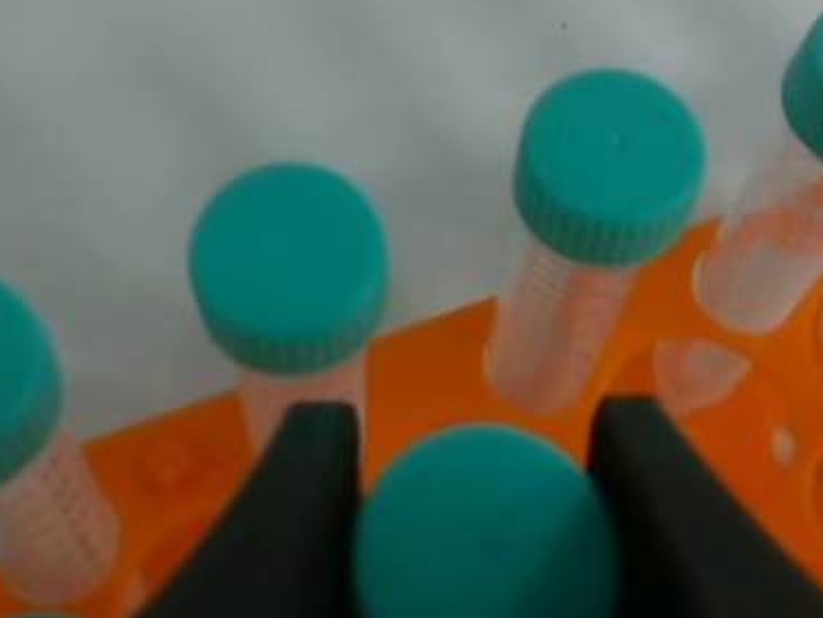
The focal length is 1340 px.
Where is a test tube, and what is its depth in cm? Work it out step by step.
Position in the image: (287, 261)
Edge pixels: (203, 324), (384, 274)
Size in the image = √((384 - 203)² + (324 - 274)²) = 188 px
Physical size ≈ 1.9 cm
Depth = focal length × physical size / size in the image = 1340 × 1.9 / 188 = 13.5 cm
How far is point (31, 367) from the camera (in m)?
0.126
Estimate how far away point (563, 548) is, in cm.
9.6
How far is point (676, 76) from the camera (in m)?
0.283
